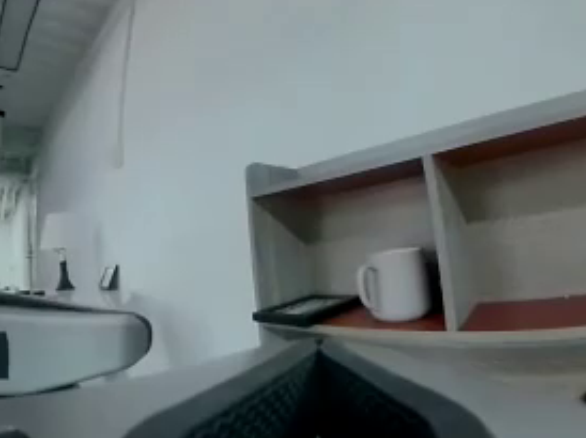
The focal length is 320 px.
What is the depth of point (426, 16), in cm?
50.4
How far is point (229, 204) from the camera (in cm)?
77.3
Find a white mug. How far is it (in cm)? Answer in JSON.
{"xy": [390, 283], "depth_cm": 40.3}
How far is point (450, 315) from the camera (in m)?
0.33
